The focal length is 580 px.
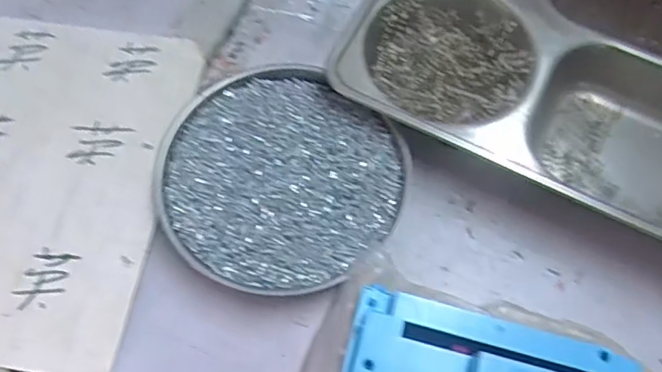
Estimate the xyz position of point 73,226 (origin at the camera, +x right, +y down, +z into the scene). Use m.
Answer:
(-0.144, 0.022, 0.323)

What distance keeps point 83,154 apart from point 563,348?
277mm

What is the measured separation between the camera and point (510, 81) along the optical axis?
33.5cm

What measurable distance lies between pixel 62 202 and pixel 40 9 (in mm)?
145

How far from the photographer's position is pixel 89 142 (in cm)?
34.3

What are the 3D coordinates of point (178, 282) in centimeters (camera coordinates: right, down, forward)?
(-8.2, 5.2, 30.9)

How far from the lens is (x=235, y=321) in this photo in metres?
0.303

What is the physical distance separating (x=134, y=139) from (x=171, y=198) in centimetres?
5.5

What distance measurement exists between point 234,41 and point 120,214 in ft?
0.446

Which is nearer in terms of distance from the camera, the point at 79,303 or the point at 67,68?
the point at 79,303

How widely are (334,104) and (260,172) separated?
6.0cm

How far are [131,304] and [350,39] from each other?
191 mm

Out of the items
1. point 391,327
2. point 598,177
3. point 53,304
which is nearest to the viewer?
point 391,327

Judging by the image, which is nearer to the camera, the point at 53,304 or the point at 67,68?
the point at 53,304

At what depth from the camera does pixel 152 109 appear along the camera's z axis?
352 millimetres

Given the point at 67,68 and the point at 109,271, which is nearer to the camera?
the point at 109,271

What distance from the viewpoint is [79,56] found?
0.370 m

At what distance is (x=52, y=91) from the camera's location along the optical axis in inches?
14.18

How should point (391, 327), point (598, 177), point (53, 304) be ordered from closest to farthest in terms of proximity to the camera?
point (391, 327) < point (53, 304) < point (598, 177)

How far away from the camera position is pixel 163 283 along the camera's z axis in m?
0.310

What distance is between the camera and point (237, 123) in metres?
0.335

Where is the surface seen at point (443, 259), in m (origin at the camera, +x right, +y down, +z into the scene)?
(0.063, 0.041, 0.323)

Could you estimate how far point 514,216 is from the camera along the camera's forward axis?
333mm
